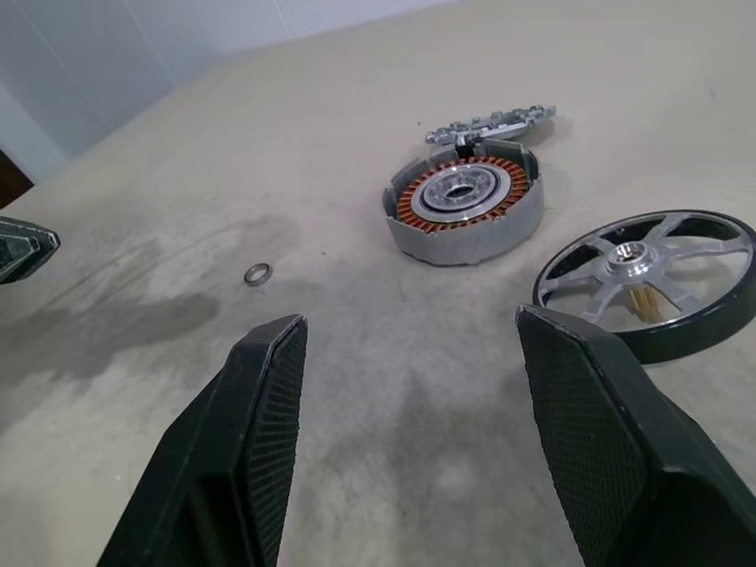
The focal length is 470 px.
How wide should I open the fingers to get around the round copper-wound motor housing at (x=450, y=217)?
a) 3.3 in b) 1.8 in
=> a
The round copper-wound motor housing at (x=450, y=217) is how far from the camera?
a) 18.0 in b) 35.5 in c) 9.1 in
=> c
